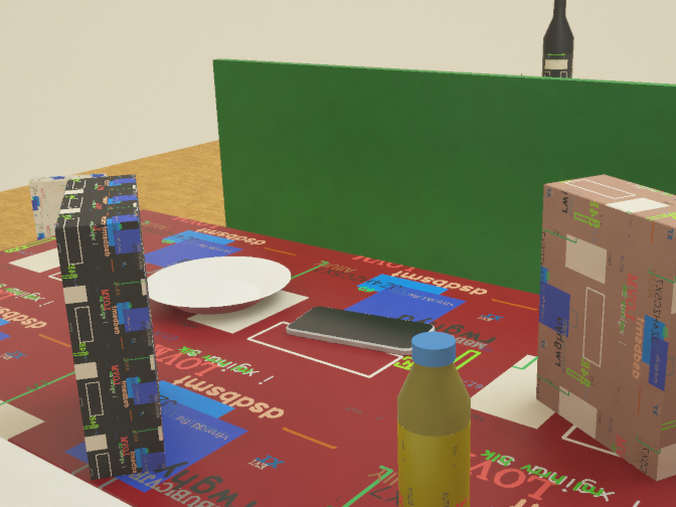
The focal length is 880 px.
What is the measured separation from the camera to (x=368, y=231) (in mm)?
1486

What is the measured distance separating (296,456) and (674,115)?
0.685m

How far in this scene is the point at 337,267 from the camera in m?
1.204

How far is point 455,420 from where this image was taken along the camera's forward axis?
0.599 meters

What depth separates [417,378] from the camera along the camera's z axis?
60.1 centimetres

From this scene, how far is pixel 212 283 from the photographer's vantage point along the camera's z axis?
1.150 m

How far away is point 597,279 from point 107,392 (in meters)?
0.404

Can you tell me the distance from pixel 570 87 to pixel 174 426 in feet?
2.344

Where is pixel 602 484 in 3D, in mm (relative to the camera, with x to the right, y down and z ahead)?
(207, 181, 690)

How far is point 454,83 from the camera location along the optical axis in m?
1.306

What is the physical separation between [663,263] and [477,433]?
0.751 ft

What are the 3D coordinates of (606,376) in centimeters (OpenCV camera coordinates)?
(22.1, 10.1, 72.5)

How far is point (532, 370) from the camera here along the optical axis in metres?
0.883

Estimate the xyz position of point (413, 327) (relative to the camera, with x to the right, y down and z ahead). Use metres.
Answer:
(0.084, 0.082, 0.977)

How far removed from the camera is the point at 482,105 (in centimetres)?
128.5

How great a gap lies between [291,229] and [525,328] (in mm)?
695

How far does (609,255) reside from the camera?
69.7 cm
